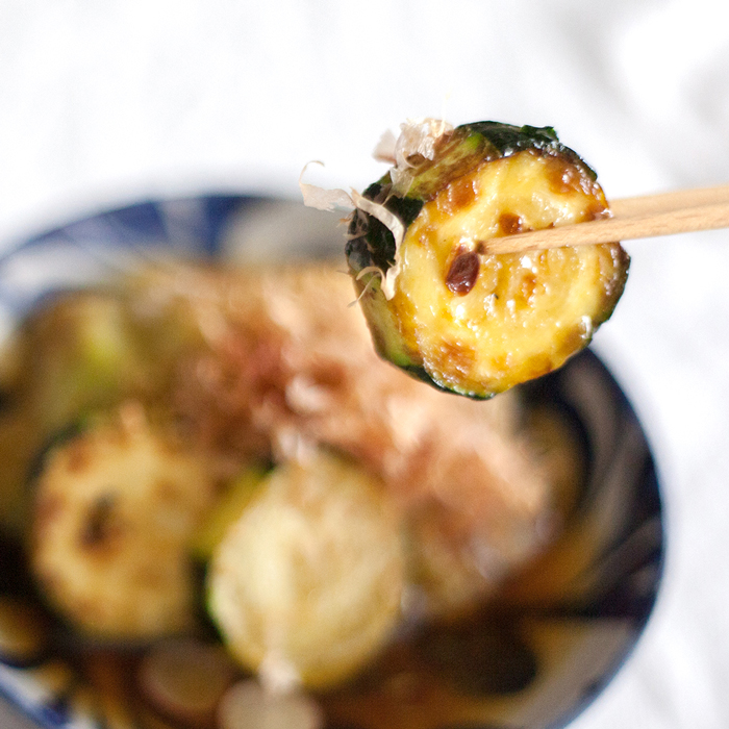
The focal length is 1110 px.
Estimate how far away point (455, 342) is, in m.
0.168
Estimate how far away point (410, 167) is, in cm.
16.7
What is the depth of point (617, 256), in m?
0.174
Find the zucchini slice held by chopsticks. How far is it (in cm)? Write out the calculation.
Position in the image: (458, 270)
Opposite edges: (443, 123), (511, 385)
Apparent size = √((511 - 443)² + (385 - 123)²) = 271 px
True size ≈ 4.1 cm
Depth = focal length · true size / apparent size = 1110 · 4.1 / 271 = 16.8 cm
